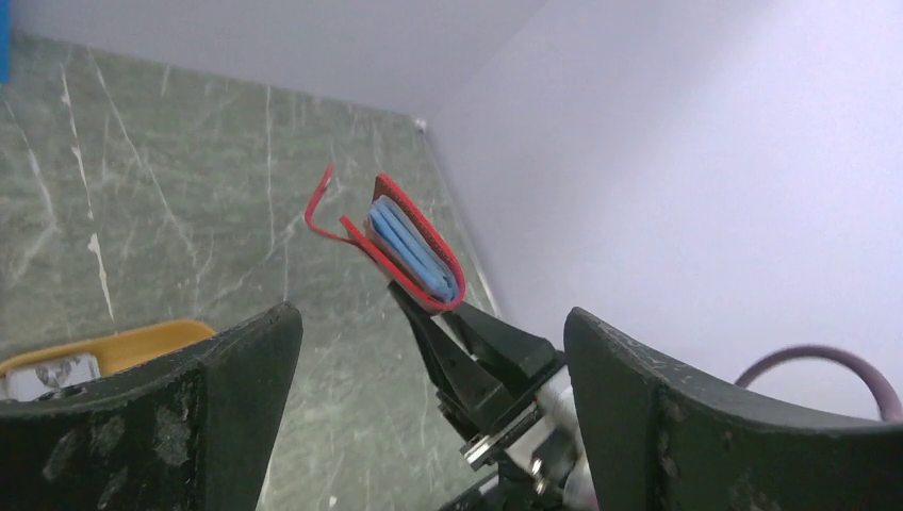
Query: Is more or less of the orange tray near column 124, row 350 found on the photo's right half than on its left half?
Options: more | less
Result: less
Query: Where should a text box go to avoid covering the orange tray near column 124, row 350, left or right?
Options: right | left
Result: right
